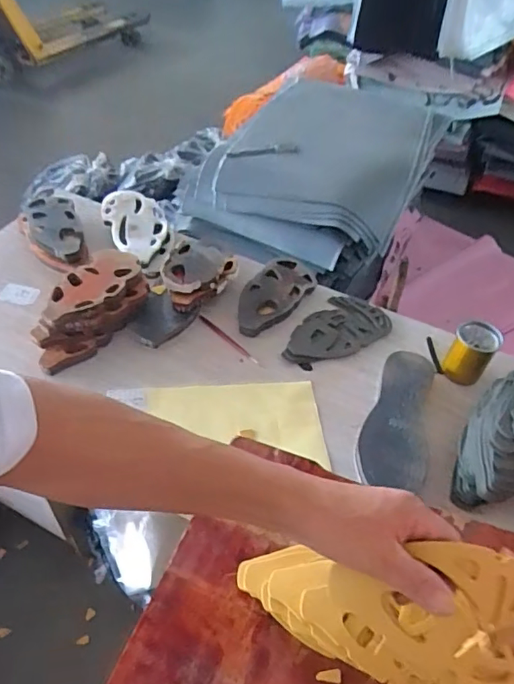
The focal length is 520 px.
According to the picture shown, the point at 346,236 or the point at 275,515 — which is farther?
the point at 346,236

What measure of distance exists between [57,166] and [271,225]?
1.229m

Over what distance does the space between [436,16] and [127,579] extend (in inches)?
41.92

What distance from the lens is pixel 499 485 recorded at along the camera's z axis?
0.686 meters

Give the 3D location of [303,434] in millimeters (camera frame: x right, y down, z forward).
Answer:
(77, 155, 852)

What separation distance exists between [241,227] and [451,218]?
1.434 meters

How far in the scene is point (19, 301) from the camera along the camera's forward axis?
1048 mm

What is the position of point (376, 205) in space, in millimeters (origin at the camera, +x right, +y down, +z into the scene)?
(361, -406, 1675)

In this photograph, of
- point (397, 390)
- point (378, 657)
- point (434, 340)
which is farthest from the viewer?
point (434, 340)

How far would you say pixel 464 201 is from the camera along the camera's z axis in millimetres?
2689

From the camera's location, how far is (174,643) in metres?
0.489

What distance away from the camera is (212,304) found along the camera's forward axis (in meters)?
1.031

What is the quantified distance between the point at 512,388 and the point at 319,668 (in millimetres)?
493

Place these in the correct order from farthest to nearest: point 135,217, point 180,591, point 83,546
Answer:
point 83,546 → point 135,217 → point 180,591

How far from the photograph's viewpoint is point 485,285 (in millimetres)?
1970

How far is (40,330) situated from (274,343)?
0.418 m

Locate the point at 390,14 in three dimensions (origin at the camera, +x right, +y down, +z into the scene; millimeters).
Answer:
(128, -311, 554)

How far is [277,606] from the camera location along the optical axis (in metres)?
0.491

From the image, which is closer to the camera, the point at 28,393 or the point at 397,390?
the point at 28,393

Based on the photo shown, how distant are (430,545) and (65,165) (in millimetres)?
2394

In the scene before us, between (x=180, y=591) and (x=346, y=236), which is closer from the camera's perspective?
(x=180, y=591)

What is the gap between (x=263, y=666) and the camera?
47.9cm

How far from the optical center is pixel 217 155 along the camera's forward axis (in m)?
1.784
